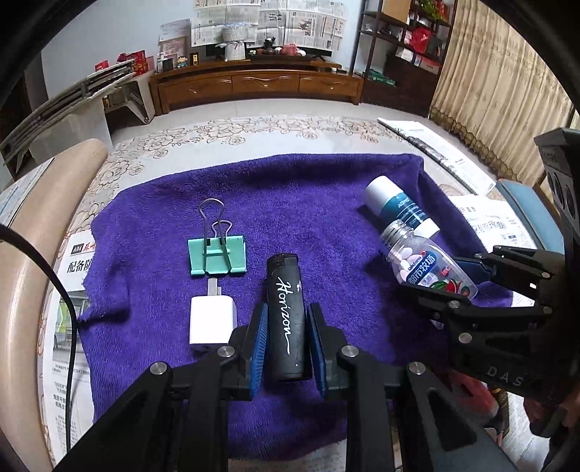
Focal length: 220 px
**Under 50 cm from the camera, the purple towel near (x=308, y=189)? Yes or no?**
yes

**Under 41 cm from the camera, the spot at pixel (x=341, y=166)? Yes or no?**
yes

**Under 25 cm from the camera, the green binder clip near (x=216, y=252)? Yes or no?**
yes

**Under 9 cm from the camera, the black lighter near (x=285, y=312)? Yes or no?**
no

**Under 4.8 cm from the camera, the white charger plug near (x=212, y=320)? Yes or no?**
no

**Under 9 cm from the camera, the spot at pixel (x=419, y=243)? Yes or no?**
no

